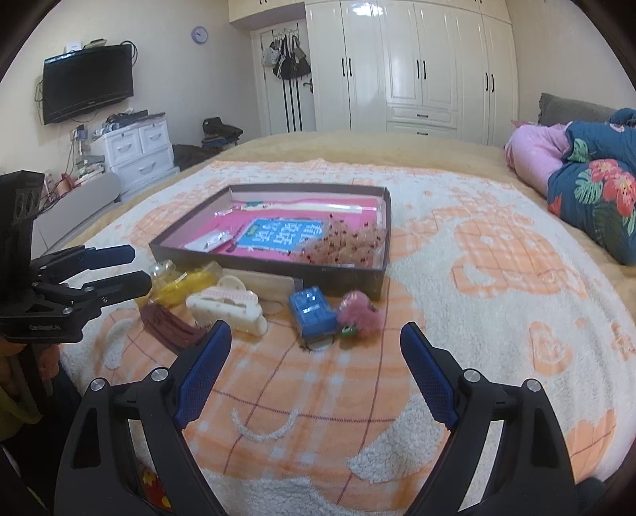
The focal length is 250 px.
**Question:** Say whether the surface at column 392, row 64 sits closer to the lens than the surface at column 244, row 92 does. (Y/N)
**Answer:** Y

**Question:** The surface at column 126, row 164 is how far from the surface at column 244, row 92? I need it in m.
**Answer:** 2.22 meters

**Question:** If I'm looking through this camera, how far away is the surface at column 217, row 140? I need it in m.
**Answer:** 2.09 meters

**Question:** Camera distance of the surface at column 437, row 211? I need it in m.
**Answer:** 0.37 meters

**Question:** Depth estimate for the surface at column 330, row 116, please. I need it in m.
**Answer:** 2.41 meters

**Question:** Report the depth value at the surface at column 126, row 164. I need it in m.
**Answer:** 1.11 meters

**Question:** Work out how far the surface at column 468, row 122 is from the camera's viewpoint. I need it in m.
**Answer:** 1.93 meters

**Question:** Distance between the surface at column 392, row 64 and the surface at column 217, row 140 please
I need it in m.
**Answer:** 2.02 meters

